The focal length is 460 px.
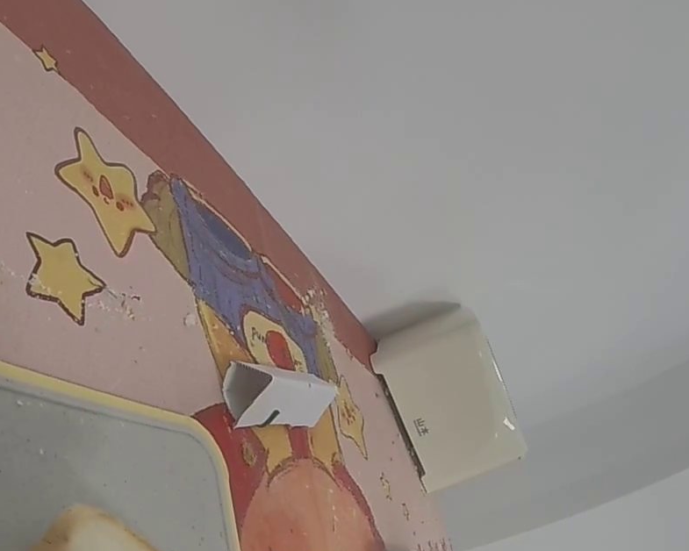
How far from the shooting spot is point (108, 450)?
0.135m

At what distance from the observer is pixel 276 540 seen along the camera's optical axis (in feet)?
0.694

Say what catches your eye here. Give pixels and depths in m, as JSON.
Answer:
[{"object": "cream toaster", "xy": [455, 399], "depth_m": 0.627}, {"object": "white knife holder", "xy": [275, 394], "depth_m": 0.235}]

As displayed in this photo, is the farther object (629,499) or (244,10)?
(629,499)

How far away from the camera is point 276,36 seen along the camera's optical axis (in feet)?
1.116

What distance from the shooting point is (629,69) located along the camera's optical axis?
1.459ft

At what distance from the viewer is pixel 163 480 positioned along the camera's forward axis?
0.502 ft

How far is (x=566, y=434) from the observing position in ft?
4.312

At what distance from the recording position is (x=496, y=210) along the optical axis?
1.885 ft

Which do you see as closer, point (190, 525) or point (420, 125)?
point (190, 525)

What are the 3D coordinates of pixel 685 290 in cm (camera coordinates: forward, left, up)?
(93.8, -78.2, -1.4)

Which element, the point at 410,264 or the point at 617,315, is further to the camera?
the point at 617,315

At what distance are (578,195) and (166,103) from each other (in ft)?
1.694

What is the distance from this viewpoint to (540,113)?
0.468 metres

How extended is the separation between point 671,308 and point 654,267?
0.290 m

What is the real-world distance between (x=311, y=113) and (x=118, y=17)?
17.9cm

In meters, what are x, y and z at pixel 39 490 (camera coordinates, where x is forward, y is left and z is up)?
(0.102, 0.085, -0.059)

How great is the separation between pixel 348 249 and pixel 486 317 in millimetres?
341
